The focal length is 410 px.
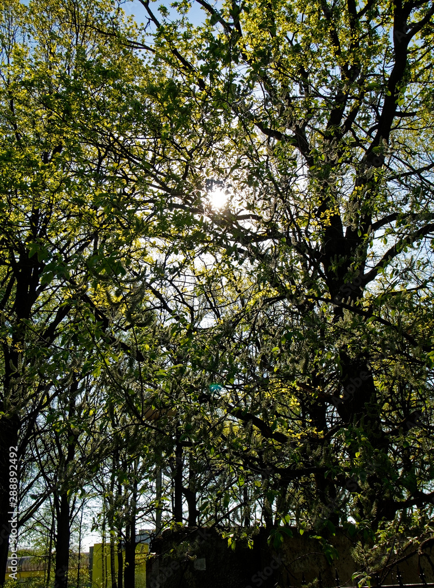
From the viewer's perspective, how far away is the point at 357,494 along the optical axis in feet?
11.5

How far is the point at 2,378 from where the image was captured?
9.55m

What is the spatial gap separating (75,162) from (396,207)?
5.03 meters

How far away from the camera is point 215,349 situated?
3707mm

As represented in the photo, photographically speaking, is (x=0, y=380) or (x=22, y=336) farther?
(x=0, y=380)

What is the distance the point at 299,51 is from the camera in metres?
5.43

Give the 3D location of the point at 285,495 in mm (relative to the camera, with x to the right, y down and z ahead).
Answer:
(557, 1648, 3383)

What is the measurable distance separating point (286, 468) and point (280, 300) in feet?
5.43

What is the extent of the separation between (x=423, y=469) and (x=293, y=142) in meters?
3.29

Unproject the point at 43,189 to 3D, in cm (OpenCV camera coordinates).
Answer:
(-263, -159, 630)

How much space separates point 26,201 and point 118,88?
2342 mm

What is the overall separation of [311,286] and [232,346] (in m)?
1.00

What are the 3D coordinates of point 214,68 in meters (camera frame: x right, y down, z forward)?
(-0.02, -2.39, 4.39)

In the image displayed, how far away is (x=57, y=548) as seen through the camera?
894 cm

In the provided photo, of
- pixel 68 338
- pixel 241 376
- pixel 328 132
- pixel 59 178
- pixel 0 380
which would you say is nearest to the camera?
pixel 68 338

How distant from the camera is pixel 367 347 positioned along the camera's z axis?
368cm

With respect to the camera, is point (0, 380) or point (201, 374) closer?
point (201, 374)

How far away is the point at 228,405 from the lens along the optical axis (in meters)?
4.08

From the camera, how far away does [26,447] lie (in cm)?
909

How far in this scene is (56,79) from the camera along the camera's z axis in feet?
24.1

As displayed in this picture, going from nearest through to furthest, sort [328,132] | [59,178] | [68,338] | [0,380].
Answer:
[68,338] → [328,132] → [59,178] → [0,380]

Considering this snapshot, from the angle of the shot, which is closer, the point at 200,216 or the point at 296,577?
the point at 200,216

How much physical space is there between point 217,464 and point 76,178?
4.51 m
